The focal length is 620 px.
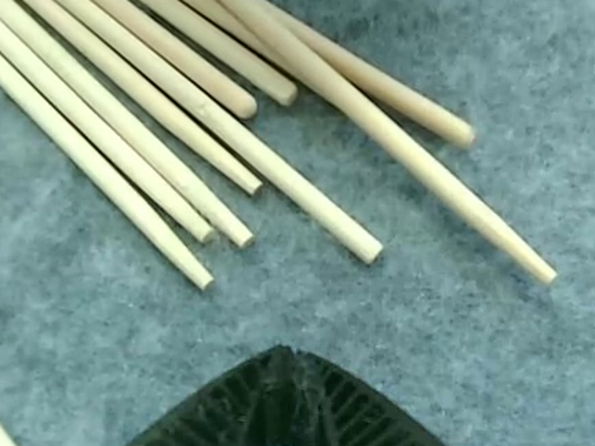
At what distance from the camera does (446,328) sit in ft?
0.45

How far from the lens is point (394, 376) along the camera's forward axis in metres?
0.14

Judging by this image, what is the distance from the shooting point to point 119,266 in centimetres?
14.9

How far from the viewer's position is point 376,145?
0.15m

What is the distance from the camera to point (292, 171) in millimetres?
144

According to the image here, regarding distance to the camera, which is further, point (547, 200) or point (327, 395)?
point (547, 200)

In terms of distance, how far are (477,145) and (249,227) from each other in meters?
0.06

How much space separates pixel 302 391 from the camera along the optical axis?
11.4 cm

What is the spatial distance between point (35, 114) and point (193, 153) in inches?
1.55

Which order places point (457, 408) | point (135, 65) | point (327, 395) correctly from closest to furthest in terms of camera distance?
1. point (327, 395)
2. point (457, 408)
3. point (135, 65)

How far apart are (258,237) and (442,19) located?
0.07 meters

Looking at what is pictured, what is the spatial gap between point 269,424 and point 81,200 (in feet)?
0.25

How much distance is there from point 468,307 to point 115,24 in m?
0.11

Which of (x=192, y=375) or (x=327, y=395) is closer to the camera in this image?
(x=327, y=395)

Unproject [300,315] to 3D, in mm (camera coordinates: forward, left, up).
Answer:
(141, -1, -21)

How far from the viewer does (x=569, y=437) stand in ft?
0.42

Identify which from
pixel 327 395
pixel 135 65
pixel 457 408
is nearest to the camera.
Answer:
pixel 327 395

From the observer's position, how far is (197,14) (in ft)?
0.52

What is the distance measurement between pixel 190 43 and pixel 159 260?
0.06 meters

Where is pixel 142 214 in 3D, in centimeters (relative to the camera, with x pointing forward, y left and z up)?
(14.6, 3.6, 0.2)

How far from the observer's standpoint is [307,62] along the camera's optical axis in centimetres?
14.6

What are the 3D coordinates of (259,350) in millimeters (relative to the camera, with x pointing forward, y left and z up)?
(141, 9, -29)
